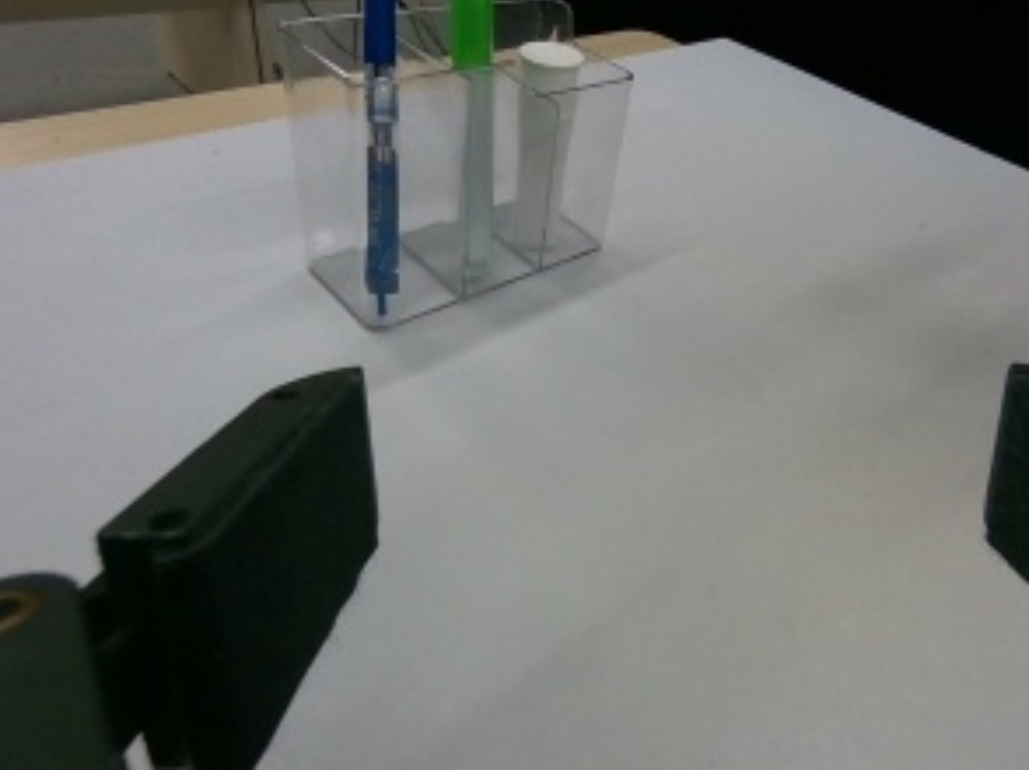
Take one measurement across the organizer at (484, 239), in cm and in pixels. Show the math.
Actual size ≈ 13.1 cm
Edge pixels: (296, 177), (616, 145)
Size in pixels = sqrt((616 - 296)^2 + (177 - 145)^2) = 322 px
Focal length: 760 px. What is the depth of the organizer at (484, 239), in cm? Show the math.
Distance from the camera = focal length * actual size / size in pixels = 760 * 13.1 / 322 = 30.9 cm
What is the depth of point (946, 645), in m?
0.229
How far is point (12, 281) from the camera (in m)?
0.289
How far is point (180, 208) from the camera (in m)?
0.344
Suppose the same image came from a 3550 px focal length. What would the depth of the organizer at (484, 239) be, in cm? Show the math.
Distance from the camera = focal length * actual size / size in pixels = 3550 * 13.1 / 322 = 144.4 cm
